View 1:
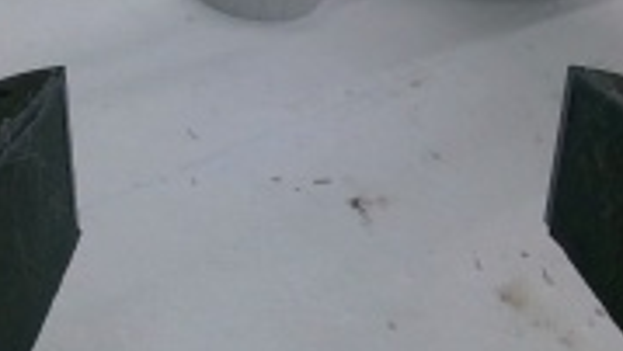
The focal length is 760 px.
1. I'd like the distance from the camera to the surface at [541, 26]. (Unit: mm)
Estimated at 354 millimetres.
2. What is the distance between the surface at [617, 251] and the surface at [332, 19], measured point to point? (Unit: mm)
I'd say 232 millimetres.
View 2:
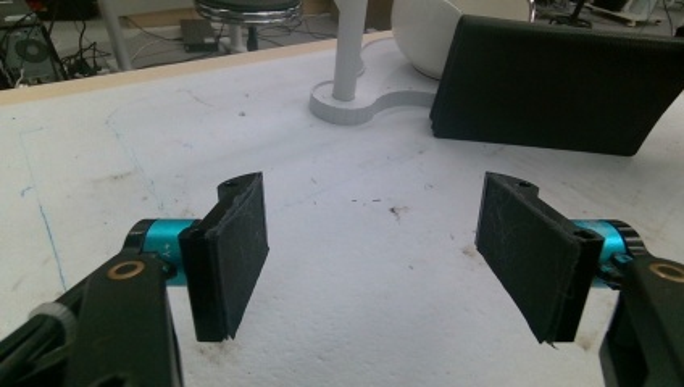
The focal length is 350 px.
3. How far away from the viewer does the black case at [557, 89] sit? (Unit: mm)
Depth: 275 millimetres.
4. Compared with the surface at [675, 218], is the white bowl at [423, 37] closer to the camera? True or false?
false
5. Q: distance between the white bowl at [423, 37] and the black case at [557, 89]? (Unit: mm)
It's about 122 millimetres.
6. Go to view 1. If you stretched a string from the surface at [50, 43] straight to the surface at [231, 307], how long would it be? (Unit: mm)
Just about 128 millimetres.
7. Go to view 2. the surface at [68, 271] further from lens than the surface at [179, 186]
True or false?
false
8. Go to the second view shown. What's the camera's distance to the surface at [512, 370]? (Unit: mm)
I'd estimate 154 millimetres.
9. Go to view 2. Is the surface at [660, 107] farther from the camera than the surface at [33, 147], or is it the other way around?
Probably the surface at [660, 107].
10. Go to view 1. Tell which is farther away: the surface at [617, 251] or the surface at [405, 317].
The surface at [405, 317] is the more distant one.
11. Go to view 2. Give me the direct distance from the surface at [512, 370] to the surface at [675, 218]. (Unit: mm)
Around 205 millimetres, point to point.
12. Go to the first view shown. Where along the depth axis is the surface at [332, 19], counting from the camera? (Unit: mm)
About 317 millimetres.
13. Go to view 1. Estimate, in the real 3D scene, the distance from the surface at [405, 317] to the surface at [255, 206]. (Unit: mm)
Approximately 53 millimetres.
